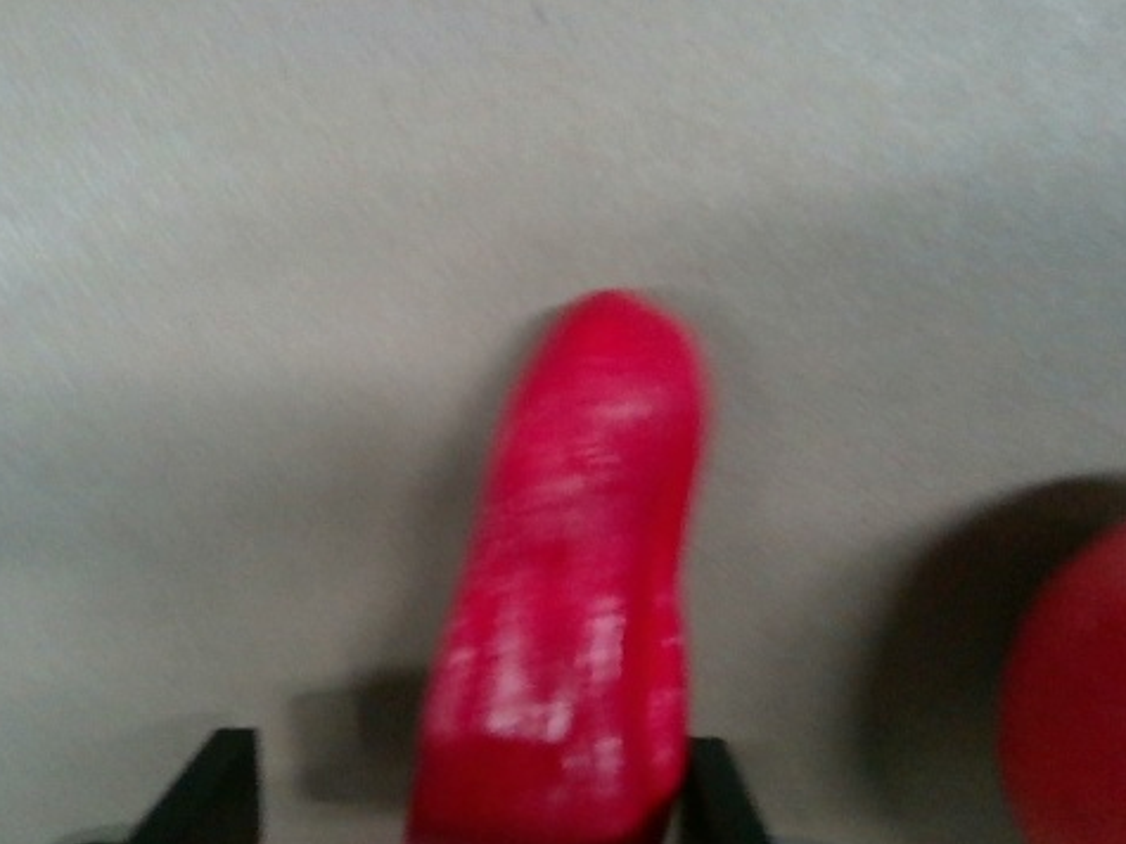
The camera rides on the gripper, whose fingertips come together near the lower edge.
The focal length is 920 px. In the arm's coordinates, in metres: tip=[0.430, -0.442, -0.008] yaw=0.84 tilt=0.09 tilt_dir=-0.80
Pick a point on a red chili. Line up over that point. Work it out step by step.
Red chili: pixel (553, 733)
Going straight down, the gripper lands at: (469, 805)
Offset right in the image ≈ 0.015 m
Offset up in the image ≈ 0.035 m
Image right, in the arm's axes = (cos(yaw), sin(yaw)) = (cos(0.84), sin(0.84)) = (0.667, 0.745)
Image up, in the arm's axes = (-sin(yaw), cos(yaw)) = (-0.745, 0.667)
Move = offset right × image right + offset up × image up = 0.015 × (0.667, 0.745) + 0.035 × (-0.745, 0.667) = (-0.016, 0.035) m
Target = tip + move = (0.430, -0.442) + (-0.016, 0.035) = (0.414, -0.407) m
Distance to move = √((-0.016)² + 0.035²) = 0.038 m
Lined up already (within 0.02 m)? 0.038 ≥ 0.02, so no
